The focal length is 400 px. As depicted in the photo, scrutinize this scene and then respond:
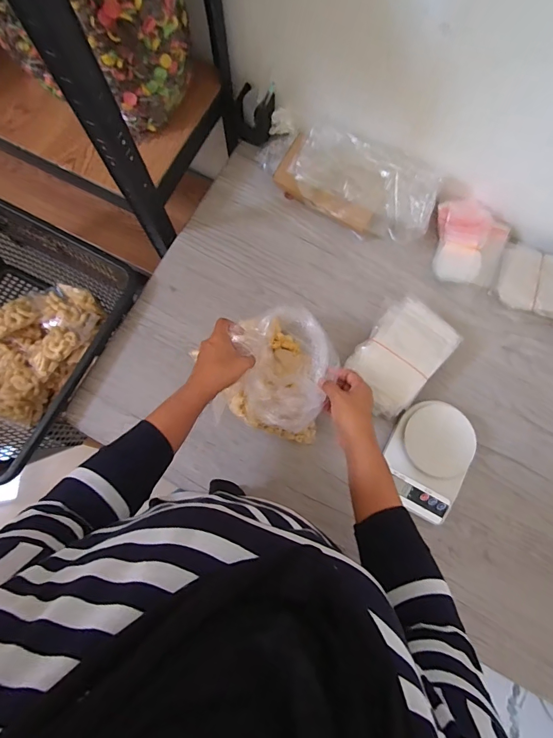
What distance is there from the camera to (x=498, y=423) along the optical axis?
27.04 inches

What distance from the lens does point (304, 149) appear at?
697 millimetres

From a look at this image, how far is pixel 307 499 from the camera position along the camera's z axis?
68.4cm

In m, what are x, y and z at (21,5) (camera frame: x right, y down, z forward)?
(-0.242, -0.345, 0.381)

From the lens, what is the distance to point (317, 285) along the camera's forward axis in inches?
29.92

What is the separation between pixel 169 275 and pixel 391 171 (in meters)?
0.428

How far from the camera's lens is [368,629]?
24.4 centimetres

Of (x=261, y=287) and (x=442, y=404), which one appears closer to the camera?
(x=442, y=404)

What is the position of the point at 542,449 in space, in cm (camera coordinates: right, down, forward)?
(44.7, 13.4, 67.3)

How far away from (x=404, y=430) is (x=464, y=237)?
34.8cm

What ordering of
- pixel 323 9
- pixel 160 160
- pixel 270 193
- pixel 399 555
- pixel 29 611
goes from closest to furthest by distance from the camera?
pixel 29 611, pixel 399 555, pixel 323 9, pixel 160 160, pixel 270 193

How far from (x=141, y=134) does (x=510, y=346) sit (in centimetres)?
73.9

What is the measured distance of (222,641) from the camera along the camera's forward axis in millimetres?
223

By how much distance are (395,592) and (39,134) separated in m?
0.910

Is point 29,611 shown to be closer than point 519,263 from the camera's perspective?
Yes

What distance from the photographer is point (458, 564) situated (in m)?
0.649

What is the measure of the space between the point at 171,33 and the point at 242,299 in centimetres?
39.8

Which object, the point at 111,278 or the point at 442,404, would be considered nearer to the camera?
the point at 442,404

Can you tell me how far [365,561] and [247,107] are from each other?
778mm

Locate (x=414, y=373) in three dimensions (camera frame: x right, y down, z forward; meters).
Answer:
(0.225, 0.008, 0.654)

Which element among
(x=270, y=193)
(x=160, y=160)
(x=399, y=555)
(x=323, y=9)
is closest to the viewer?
(x=399, y=555)

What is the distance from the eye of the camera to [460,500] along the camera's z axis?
2.160ft

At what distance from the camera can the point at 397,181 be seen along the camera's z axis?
2.219 ft
